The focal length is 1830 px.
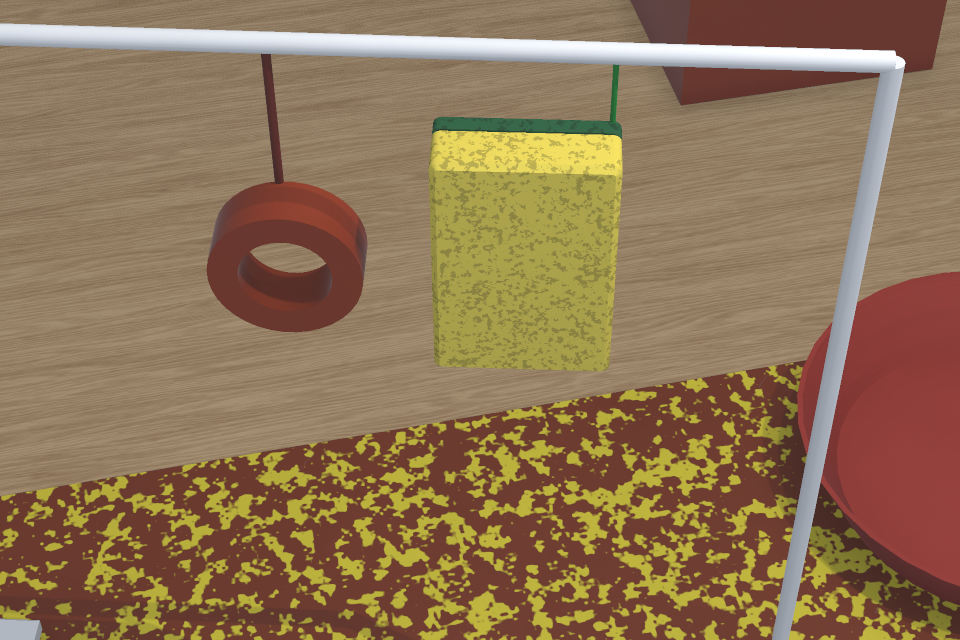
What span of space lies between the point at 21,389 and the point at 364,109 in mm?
667

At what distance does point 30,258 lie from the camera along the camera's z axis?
7.822 ft

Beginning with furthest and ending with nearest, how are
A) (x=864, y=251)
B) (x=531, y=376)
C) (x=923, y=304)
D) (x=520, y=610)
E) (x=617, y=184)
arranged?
(x=531, y=376)
(x=923, y=304)
(x=520, y=610)
(x=864, y=251)
(x=617, y=184)

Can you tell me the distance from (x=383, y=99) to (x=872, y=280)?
0.744 metres

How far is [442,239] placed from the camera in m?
0.593

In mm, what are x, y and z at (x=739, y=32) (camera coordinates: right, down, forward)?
(359, -397, 2528)

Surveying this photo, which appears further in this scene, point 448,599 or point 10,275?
point 10,275

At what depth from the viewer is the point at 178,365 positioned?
7.377 feet

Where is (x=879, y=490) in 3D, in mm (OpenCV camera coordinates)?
(220, 94, 1007)

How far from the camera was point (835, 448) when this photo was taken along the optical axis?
1026 mm

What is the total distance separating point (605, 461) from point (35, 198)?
160.5cm

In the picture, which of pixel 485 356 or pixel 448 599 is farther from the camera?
pixel 448 599

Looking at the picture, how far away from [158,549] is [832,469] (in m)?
0.370

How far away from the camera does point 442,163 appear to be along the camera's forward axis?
572 mm

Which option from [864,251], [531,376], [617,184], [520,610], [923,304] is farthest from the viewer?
[531,376]

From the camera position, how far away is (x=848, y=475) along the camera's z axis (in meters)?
1.014

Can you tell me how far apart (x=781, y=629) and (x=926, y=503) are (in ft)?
0.849

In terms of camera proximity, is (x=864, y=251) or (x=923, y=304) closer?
(x=864, y=251)

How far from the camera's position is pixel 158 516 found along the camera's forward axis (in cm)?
100.2

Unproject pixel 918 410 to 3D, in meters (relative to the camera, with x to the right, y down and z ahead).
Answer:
(0.251, 0.052, 1.048)

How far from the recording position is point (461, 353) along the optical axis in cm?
63.1

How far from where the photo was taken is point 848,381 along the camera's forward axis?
1.048 metres

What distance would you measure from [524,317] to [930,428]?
1.605 feet
